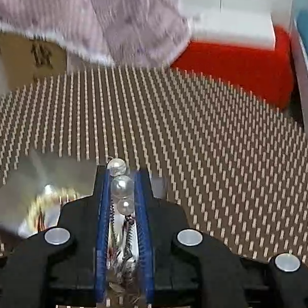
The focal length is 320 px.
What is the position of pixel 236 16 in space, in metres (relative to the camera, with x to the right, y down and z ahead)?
(0.418, -0.654, 1.407)

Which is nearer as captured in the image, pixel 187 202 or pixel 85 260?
pixel 85 260

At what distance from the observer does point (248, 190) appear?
347 mm

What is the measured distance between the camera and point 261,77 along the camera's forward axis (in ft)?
4.328

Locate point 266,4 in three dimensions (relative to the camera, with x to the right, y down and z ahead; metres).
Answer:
(0.586, -0.717, 1.392)

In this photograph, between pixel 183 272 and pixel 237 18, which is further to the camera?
pixel 237 18

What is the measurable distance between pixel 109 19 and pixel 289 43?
2.901 feet

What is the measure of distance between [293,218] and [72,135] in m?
0.297

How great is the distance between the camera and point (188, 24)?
134.2 cm

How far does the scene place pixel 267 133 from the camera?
40.6cm

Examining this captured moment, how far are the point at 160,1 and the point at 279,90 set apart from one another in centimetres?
66.6

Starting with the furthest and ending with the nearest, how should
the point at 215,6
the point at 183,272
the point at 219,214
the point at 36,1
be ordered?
the point at 215,6, the point at 36,1, the point at 219,214, the point at 183,272

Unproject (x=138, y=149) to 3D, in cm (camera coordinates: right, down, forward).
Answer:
(-1.9, -0.6, 39.8)

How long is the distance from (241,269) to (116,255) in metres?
0.059

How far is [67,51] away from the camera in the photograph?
3.267 ft

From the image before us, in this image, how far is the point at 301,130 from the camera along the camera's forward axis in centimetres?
40.5

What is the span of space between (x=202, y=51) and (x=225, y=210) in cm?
110.1

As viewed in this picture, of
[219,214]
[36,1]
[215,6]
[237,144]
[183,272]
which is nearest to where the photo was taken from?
[183,272]

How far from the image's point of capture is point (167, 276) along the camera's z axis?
73 millimetres

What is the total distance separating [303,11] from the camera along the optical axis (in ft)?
4.346

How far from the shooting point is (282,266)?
2.80 inches

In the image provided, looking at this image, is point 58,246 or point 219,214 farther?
point 219,214

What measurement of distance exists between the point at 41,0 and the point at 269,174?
92.1 centimetres
